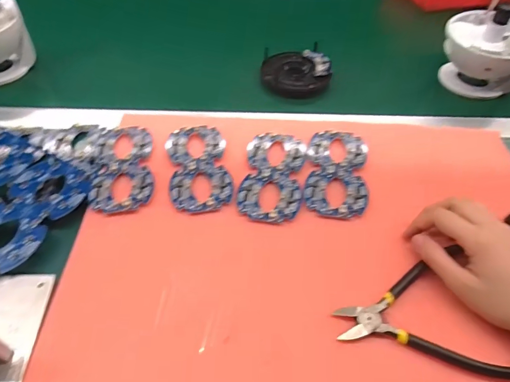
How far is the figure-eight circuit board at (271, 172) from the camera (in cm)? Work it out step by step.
Opposite edges: (271, 133), (271, 223)
Physical size ≈ 9.9 cm
Size in pixels = 223 - 133 = 90 px
Focal length ≈ 390 px
Distance from the camera = focal length · physical size / size in pixels = 390 · 9.9 / 90 = 42.9 cm
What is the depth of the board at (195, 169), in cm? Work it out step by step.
Opposite edges: (199, 126), (199, 213)
Physical size ≈ 9.7 cm
Size in pixels = 213 - 126 = 87 px
Distance from the camera = focal length · physical size / size in pixels = 390 · 9.7 / 87 = 43.5 cm
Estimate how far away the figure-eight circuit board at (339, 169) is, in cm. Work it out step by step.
Opposite edges: (337, 131), (337, 218)
Physical size ≈ 9.7 cm
Size in pixels = 218 - 131 = 87 px
Distance from the camera = focal length · physical size / size in pixels = 390 · 9.7 / 87 = 43.5 cm
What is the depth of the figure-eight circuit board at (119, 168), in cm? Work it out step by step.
Opposite edges: (120, 128), (120, 212)
Physical size ≈ 9.4 cm
Size in pixels = 212 - 128 = 84 px
Distance from the camera = focal length · physical size / size in pixels = 390 · 9.4 / 84 = 43.6 cm
